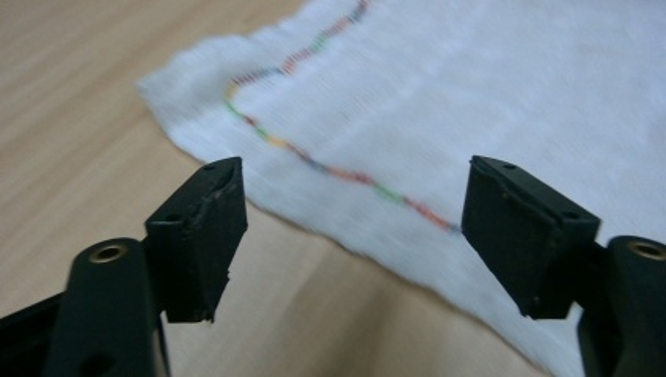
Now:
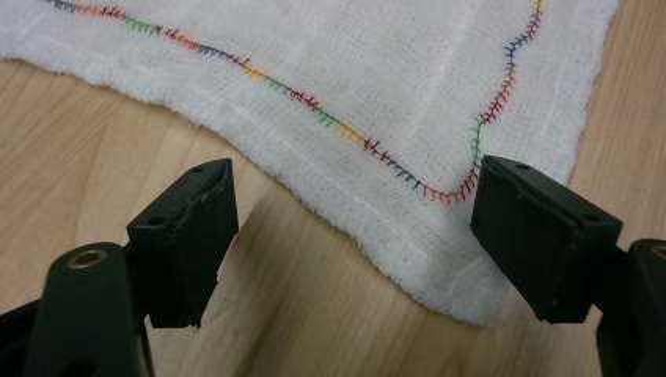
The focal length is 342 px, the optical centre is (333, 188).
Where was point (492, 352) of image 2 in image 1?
out of view
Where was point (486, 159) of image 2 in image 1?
on the gripper
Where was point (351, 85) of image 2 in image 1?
hidden
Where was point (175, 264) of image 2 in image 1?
on the gripper
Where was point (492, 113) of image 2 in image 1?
out of view
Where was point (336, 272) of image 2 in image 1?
out of view
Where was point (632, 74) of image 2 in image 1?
out of view
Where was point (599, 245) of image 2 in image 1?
on the gripper
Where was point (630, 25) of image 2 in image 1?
out of view
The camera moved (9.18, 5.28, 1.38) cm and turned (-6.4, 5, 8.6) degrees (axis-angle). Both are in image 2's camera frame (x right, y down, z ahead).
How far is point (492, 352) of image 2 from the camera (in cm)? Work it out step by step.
Match in image 1: out of view, so can't triangulate
Depth ≈ 9.2 cm
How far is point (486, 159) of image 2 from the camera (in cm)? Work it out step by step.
Match in image 1: it moves with the camera, so can't triangulate
Depth ≈ 9.0 cm
